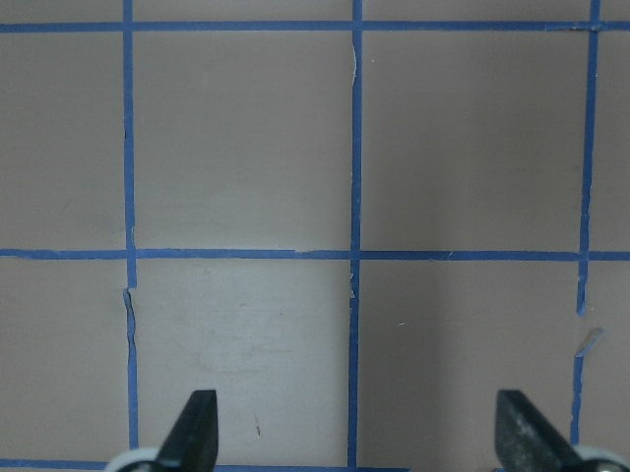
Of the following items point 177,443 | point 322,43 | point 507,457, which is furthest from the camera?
point 322,43

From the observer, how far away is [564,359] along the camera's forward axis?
0.491 meters

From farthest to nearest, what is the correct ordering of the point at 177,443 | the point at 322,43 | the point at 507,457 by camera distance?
1. the point at 322,43
2. the point at 507,457
3. the point at 177,443

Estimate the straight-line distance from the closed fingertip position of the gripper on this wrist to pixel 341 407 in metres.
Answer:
0.362

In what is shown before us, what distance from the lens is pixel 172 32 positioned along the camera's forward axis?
1.563ft

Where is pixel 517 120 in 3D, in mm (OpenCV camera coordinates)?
(207, -120, 476)

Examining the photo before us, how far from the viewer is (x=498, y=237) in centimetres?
48.4

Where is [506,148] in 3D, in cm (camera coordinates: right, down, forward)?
(19.6, -9.1, 47.8)

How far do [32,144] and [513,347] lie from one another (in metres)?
0.561

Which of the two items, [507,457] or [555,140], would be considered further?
[555,140]

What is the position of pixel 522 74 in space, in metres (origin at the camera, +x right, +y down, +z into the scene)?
(0.211, -0.168, 0.473)

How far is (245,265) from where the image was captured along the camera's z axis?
490mm

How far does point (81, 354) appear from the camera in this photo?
500 mm

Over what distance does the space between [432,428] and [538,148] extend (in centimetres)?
32.1

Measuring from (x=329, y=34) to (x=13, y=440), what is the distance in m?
0.565

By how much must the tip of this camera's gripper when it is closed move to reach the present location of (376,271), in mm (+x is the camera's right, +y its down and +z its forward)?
(49, -19, 328)

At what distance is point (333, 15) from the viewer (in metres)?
0.473

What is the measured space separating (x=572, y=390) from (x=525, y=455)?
442mm

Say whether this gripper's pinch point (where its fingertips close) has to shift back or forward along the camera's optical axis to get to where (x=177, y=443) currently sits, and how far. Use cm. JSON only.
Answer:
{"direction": "back", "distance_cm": 4.7}

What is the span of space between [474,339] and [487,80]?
0.903 feet

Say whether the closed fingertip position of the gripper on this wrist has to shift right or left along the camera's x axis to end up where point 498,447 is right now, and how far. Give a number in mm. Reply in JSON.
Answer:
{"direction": "right", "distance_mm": 44}

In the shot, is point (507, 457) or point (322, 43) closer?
point (507, 457)

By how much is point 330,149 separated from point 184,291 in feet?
0.718

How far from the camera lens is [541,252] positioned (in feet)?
1.588

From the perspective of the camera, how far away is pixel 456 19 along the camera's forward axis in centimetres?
47.0

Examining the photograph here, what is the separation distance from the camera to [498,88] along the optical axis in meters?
0.474
